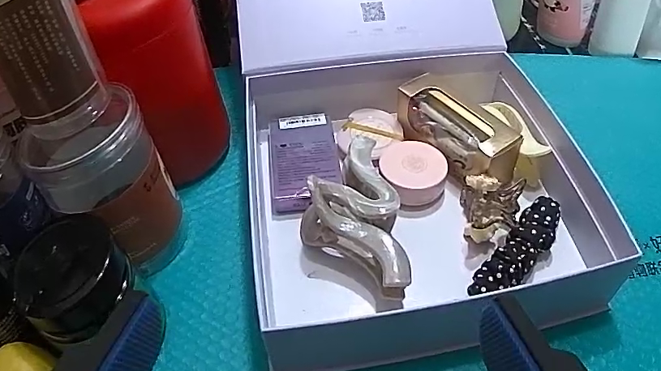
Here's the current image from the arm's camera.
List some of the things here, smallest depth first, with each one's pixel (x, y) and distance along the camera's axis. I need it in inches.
1. black lidded jar: [70, 279], 9.2 in
2. clear plastic jar: [103, 161], 10.4 in
3. pink round compact: [418, 170], 13.8 in
4. purple small box: [301, 147], 15.0 in

